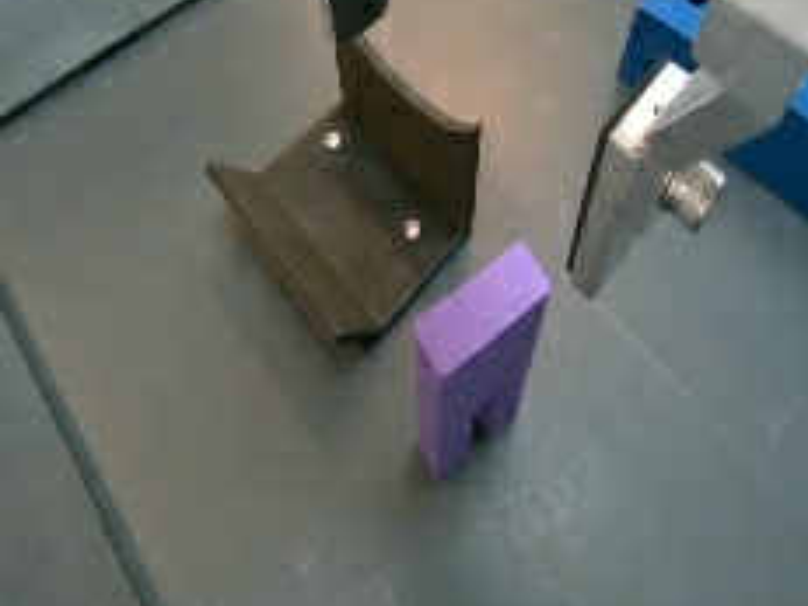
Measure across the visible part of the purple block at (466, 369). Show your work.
Physical span ≈ 9.7 cm
Opposite edges: (438, 474), (496, 261)
Span in pixels = √((496 - 438)² + (474 - 261)²) = 221 px
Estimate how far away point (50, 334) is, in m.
0.310
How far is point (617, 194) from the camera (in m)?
0.116
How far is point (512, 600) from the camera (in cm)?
25.5
